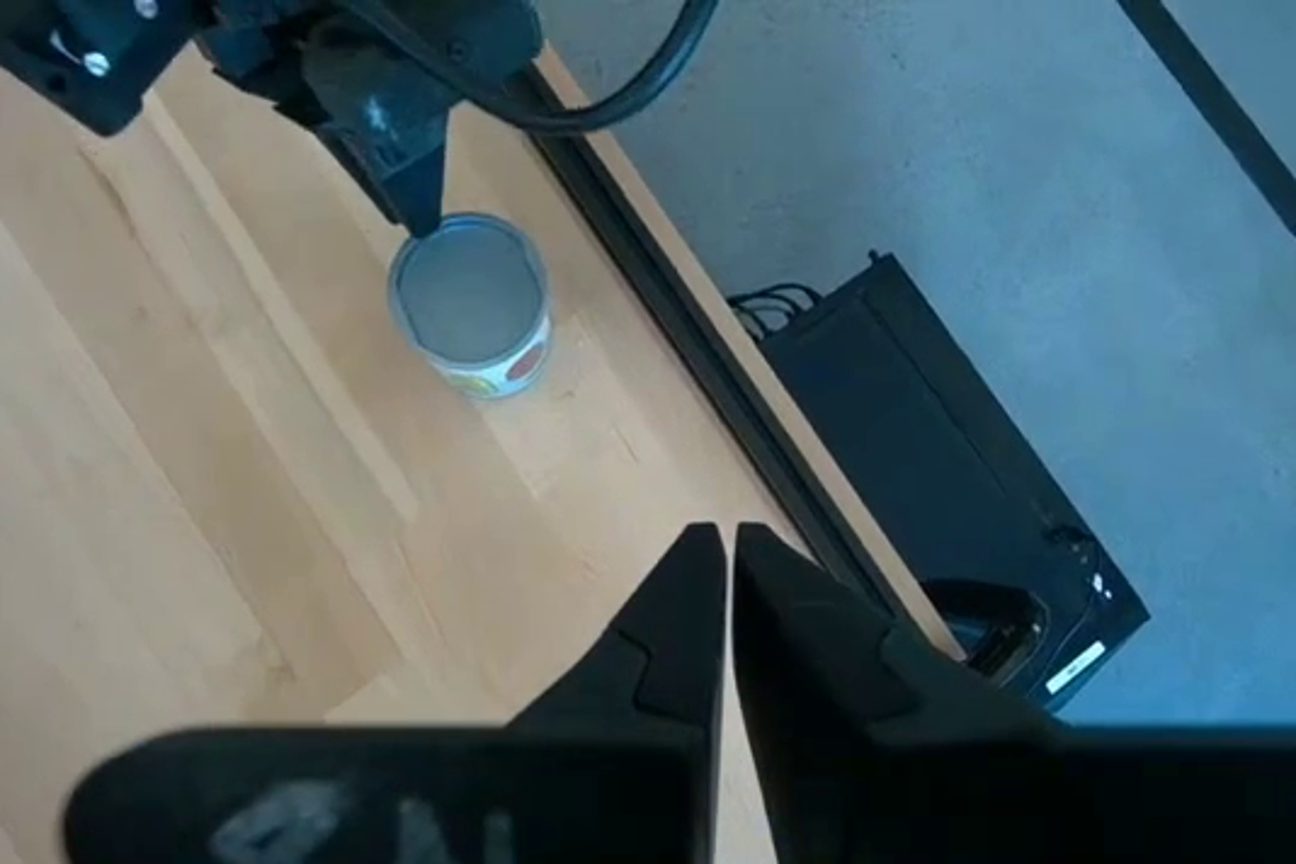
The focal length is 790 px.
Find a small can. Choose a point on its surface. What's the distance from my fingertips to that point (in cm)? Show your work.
Where the fingertips would meet: pixel (710, 568), depth: about 10.9 cm
Small can: pixel (469, 277), depth: about 32.5 cm
Forward = object depth - fingertip depth = 32.5 - 10.9 = 21.6 cm
Right of the fingertips: about -7.8 cm
Down from the fingertips: about -8.3 cm
Straight-line distance = sqrt(forward^2 + right^2 + down^2) = sqrt(21.6^2 + (-7.8)^2 + (-8.3)^2) = 24.4 cm
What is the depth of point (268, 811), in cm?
3.4
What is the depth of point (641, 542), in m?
0.397
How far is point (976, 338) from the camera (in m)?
1.342
